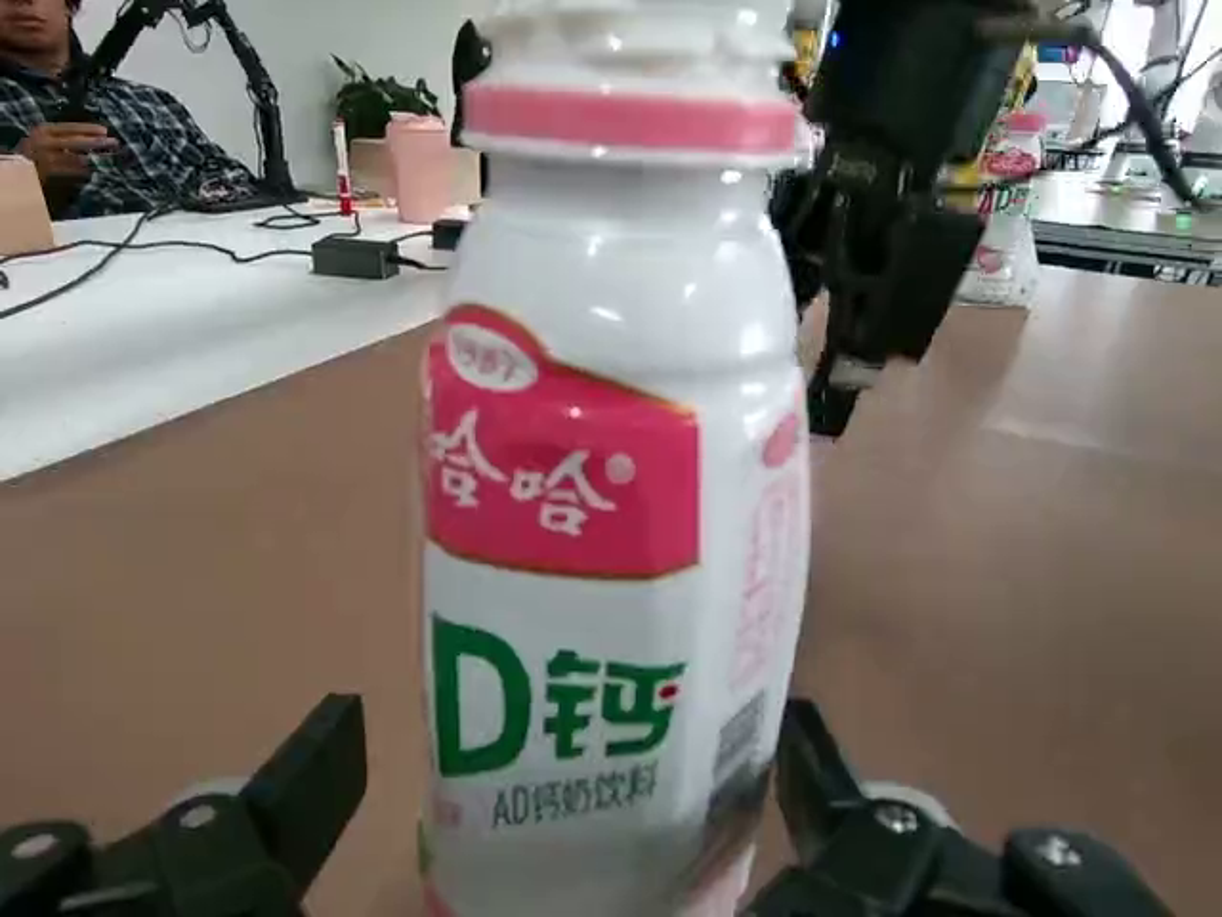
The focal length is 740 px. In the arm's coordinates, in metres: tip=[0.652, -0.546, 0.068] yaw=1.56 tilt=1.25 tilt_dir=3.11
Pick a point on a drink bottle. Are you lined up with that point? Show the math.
Drink bottle: at (611, 478)
Going straight down, the gripper lands at: (567, 915)
Gap right in the picture ≈ 0.004 m
Gap up in the picture ≈ -0.045 m, ignoring height (the point only appears above the landing spot because of the viewpoint)
Picture right, in the arm's axes = (cos(yaw), sin(yaw)) = (cos(1.56), sin(1.56)) = (0.011, 1.000)
Picture up, in the arm's axes = (-sin(yaw), cos(yaw)) = (-1.000, 0.011)
Move = gap right · picture right + gap up · picture up = 0.004 · (0.011, 1.000) + (-0.045) · (-1.000, 0.011) = (0.045, 0.004) m
Target = tip + move = (0.652, -0.546) + (0.045, 0.004) = (0.697, -0.542) m
Distance to move = √(0.045² + 0.004²) = 0.045 m
Lined up (within 0.02 m)? 0.045 ≥ 0.02, so no
